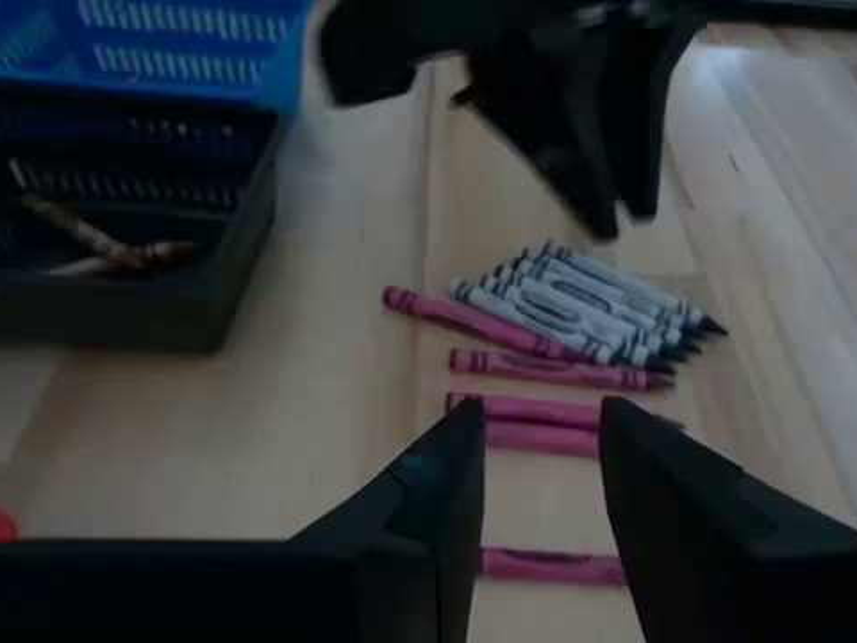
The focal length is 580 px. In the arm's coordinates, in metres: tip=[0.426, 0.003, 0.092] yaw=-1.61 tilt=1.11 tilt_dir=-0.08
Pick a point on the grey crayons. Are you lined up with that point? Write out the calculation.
Grey crayons: at (595, 302)
Where the gripper would land, going straight down: (488, 596)
Offset right in the image ≈ 0.047 m
Offset up in the image ≈ 0.123 m
Image right, in the arm's axes = (cos(yaw), sin(yaw)) = (cos(-1.61), sin(-1.61)) = (-0.039, -0.999)
Image up, in the arm's axes = (-sin(yaw), cos(yaw)) = (0.999, -0.039)
Move = offset right × image right + offset up × image up = 0.047 × (-0.039, -0.999) + 0.123 × (0.999, -0.039) = (0.121, -0.052) m
Goal = tip + move = (0.426, 0.003) + (0.121, -0.052) = (0.547, -0.049) m
Distance to move = √(0.121² + (-0.052)²) = 0.132 m
Lined up (within 0.02 m)? 0.132 ≥ 0.02, so no
